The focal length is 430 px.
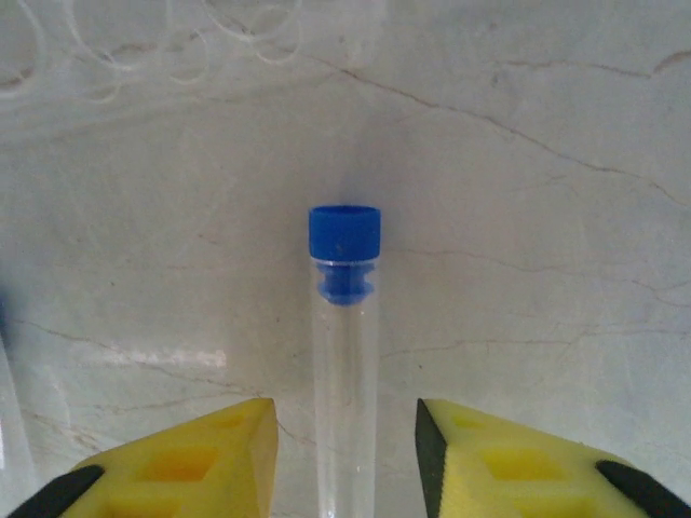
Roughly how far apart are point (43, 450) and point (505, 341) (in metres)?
0.13

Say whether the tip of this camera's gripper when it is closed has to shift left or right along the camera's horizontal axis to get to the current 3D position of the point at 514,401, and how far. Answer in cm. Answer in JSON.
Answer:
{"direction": "right", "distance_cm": 4.4}

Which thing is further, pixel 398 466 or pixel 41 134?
pixel 398 466

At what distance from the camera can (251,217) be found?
0.10 m

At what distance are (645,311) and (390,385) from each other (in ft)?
0.22

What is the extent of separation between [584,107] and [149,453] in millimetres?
109

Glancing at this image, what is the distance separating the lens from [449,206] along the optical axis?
97 millimetres

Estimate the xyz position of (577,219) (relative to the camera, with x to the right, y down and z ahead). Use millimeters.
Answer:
(55, -10, 98)

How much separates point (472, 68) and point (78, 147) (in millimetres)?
88

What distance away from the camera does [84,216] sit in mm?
98

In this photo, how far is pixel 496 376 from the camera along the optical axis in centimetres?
10.8

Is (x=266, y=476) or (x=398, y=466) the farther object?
(x=398, y=466)

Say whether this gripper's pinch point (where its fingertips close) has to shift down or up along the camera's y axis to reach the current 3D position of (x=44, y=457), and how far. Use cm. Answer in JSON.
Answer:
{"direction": "down", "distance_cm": 1.8}

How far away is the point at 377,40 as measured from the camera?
0.09 meters

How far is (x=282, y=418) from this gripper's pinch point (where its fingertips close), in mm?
26

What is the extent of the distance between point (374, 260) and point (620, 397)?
0.08m

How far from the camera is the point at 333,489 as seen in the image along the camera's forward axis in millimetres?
117

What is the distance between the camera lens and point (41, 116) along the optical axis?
0.09m

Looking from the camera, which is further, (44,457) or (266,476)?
(44,457)

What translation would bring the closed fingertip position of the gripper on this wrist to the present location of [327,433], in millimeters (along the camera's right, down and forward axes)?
(-5, 11, 20)

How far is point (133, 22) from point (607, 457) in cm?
11.8

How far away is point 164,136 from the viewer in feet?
0.30

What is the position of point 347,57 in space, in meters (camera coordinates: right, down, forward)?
(0.001, -0.043, 0.089)

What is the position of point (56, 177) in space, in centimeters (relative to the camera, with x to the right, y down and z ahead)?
(-6.4, -1.9, 9.5)

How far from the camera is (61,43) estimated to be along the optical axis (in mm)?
88
